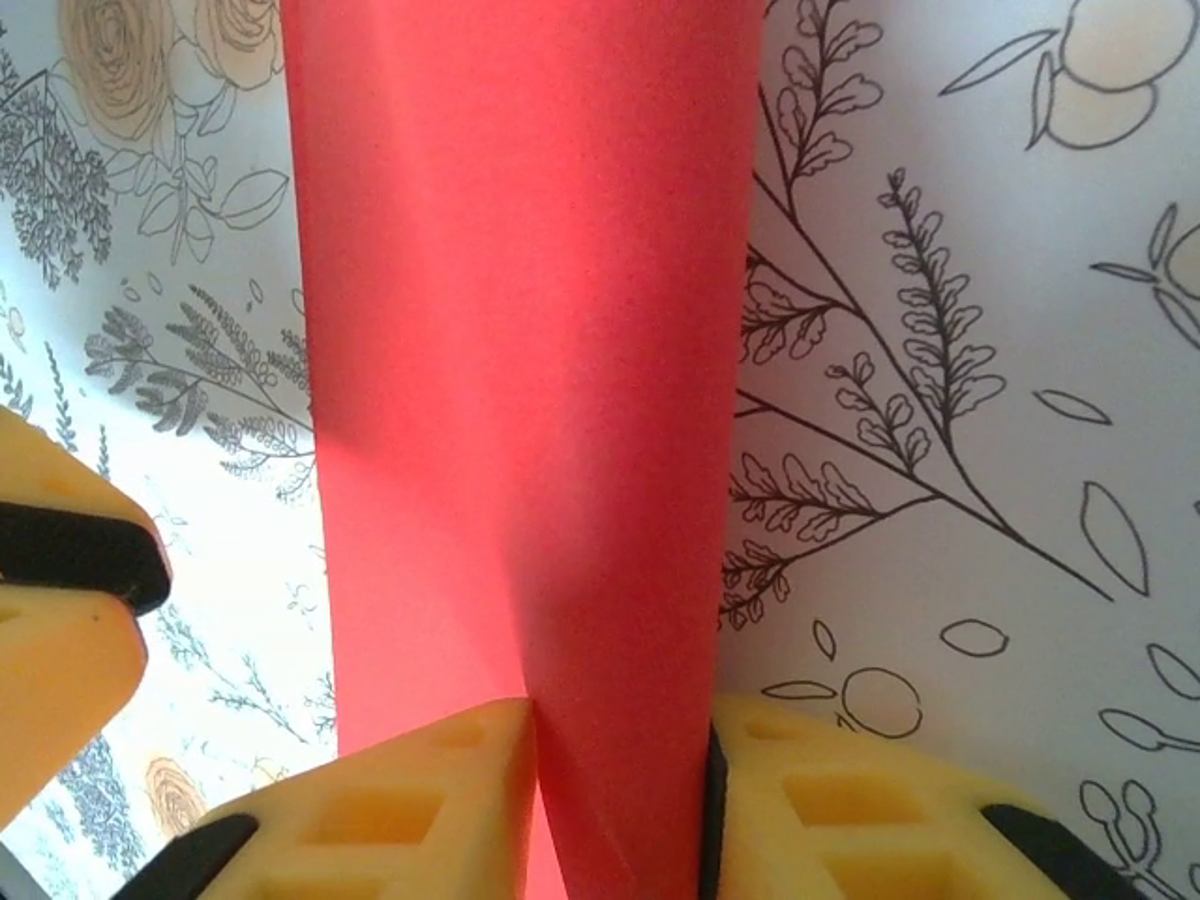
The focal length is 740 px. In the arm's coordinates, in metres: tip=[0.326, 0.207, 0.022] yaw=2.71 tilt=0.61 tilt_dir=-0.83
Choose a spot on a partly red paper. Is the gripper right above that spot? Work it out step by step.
Partly red paper: at (522, 169)
Where the gripper would land: (614, 728)
Offset right in the picture: about -0.008 m
Offset up in the picture: about 0.068 m
Picture right, in the arm's axes = (cos(yaw), sin(yaw)) = (cos(2.71), sin(2.71)) = (-0.908, 0.418)
Picture up, in the arm's axes = (-sin(yaw), cos(yaw)) = (-0.418, -0.908)
Move = offset right * picture right + offset up * picture up = -0.008 * (-0.908, 0.418) + 0.068 * (-0.418, -0.908) = (-0.021, -0.065) m
New position = tip + move = (0.326, 0.207) + (-0.021, -0.065) = (0.305, 0.142) m
Length of the move = sqrt((-0.021)^2 + (-0.065)^2) = 0.068 m
Lined up (within 0.02 m)? 0.068 >= 0.02, so no
